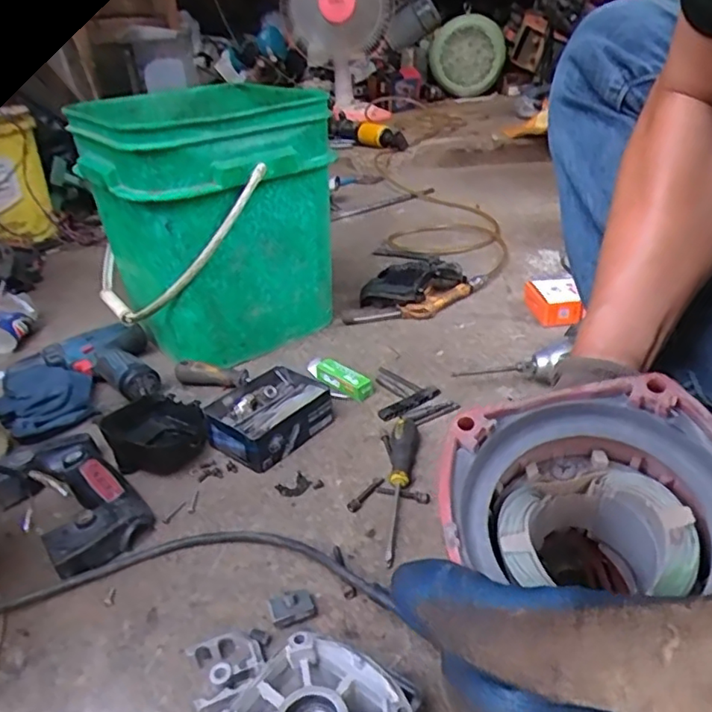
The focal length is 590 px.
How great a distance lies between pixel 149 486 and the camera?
25.77 inches

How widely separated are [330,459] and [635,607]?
1.771 feet

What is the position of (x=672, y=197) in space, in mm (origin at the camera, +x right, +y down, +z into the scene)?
(197, -99, 365)

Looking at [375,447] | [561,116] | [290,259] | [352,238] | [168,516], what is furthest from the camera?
[352,238]

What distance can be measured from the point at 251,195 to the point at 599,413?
2.024 feet

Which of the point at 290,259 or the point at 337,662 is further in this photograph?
the point at 290,259

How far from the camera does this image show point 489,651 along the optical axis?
14.6 centimetres

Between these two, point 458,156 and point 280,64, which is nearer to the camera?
point 458,156

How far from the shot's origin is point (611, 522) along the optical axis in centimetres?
22.6

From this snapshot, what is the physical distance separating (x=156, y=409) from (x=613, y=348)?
0.578 meters

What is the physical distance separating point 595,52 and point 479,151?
4.690 ft

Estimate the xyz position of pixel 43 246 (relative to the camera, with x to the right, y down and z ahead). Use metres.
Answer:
(-0.812, -0.284, 1.521)

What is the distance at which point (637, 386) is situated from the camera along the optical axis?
0.203 m

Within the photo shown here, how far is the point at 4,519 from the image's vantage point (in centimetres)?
62.4

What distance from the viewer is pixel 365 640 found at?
1.544 feet

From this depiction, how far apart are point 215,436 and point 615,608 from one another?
58.3 cm

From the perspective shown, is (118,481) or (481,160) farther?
(481,160)

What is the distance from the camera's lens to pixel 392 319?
93.2 cm

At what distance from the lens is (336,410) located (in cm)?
74.8

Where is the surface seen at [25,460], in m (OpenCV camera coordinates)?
(-0.366, 0.115, 0.647)

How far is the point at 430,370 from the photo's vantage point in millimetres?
810

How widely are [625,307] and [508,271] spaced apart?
749 mm

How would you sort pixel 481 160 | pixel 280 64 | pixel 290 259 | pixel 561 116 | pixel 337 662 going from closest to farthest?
pixel 337 662 → pixel 561 116 → pixel 290 259 → pixel 481 160 → pixel 280 64
